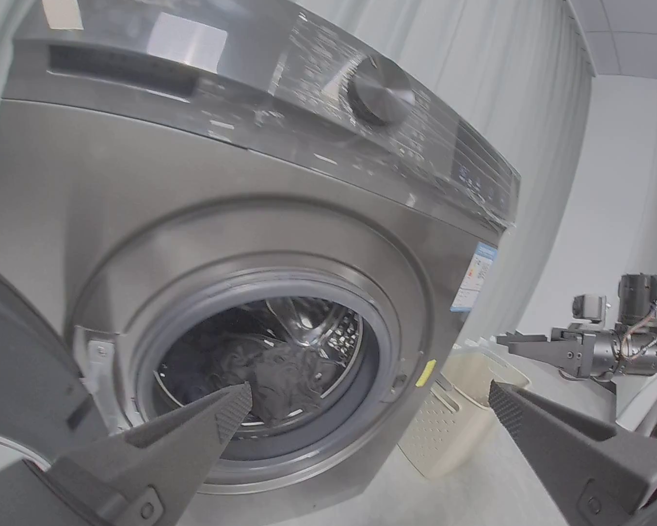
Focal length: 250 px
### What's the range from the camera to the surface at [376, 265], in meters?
About 0.266 meters

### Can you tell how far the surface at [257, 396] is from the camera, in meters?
About 0.389 meters

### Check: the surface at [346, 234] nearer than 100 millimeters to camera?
No

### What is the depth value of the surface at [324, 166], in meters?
About 0.194 meters

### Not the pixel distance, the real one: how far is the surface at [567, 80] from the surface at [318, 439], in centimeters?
About 241.6 centimeters

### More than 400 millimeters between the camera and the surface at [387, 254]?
No

